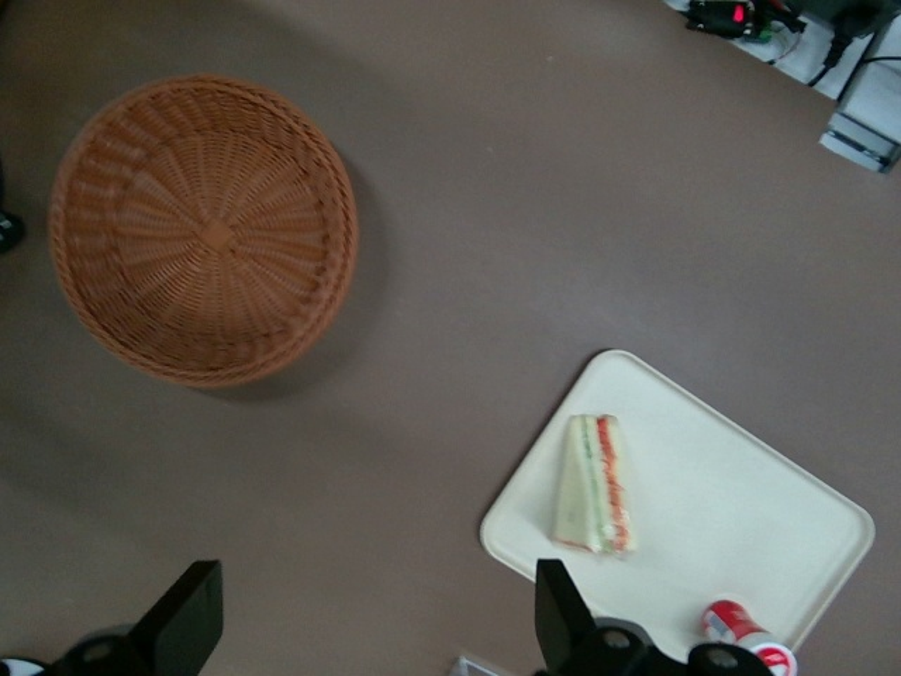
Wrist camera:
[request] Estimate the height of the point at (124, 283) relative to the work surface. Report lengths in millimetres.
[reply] 15 mm
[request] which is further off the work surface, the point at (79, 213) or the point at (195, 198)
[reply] The point at (79, 213)
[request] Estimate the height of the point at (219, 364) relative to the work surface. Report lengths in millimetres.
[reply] 42 mm
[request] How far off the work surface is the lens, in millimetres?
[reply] 581 mm
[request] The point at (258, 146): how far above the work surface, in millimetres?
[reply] 16 mm
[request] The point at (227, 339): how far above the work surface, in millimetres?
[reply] 17 mm
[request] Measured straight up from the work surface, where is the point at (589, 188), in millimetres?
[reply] 0 mm
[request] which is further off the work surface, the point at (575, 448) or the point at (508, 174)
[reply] The point at (575, 448)
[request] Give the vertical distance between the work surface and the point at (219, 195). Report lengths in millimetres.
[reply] 18 mm
